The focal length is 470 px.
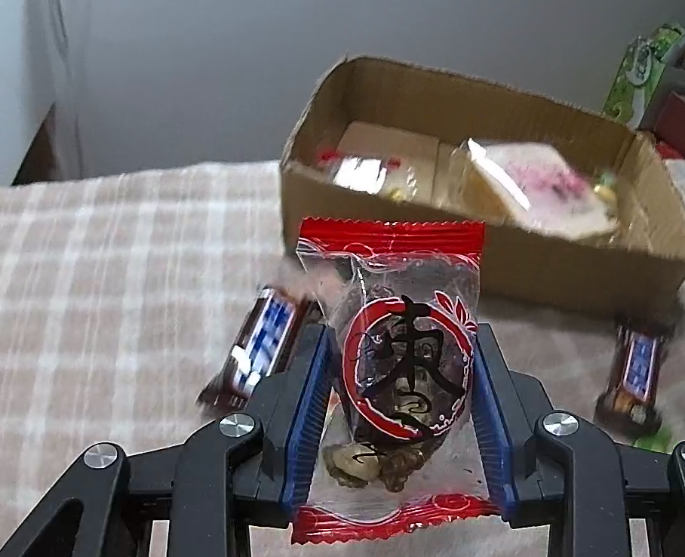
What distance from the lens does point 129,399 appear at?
0.683ft

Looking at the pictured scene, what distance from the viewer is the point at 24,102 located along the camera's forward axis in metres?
0.506

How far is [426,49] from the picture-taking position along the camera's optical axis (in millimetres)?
699

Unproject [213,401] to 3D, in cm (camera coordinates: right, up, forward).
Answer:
(-6.0, -5.8, 20.4)

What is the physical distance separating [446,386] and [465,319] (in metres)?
0.018

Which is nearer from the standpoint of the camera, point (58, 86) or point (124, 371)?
point (124, 371)

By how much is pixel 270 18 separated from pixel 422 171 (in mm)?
443

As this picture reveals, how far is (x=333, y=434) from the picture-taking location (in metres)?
0.115

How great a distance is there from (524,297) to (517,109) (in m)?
0.170

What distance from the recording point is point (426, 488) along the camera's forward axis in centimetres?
10.2

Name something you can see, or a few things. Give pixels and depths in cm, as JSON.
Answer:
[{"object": "bench", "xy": [32, 288], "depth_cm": 24.0}, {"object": "cardboard box", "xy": [567, 276], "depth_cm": 24.1}]

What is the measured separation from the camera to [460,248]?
12.7 cm

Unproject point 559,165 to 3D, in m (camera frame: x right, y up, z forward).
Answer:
(0.156, 0.079, 0.301)

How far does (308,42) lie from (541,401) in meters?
0.693

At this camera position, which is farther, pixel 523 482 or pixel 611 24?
pixel 611 24

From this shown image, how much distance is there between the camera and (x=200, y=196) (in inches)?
12.04

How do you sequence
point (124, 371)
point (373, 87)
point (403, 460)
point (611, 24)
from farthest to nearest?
point (611, 24) → point (373, 87) → point (124, 371) → point (403, 460)

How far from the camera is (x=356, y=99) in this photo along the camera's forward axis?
361mm
